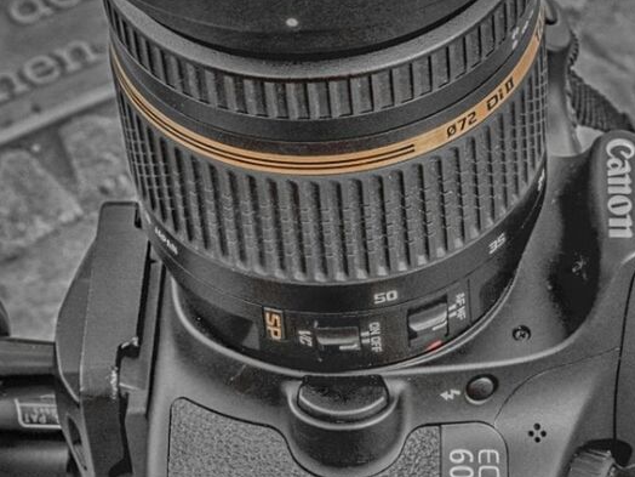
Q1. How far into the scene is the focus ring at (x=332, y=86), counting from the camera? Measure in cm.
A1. roughly 48.3 centimeters

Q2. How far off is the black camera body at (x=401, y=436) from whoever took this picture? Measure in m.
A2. roughly 0.539 meters

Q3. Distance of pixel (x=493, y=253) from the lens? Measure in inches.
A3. roughly 20.7 inches

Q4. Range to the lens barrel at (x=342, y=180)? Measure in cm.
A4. roughly 49.7 centimeters

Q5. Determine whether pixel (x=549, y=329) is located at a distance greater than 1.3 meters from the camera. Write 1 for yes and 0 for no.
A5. 0

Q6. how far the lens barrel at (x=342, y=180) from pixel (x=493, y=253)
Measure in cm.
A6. roughly 4.3 centimeters

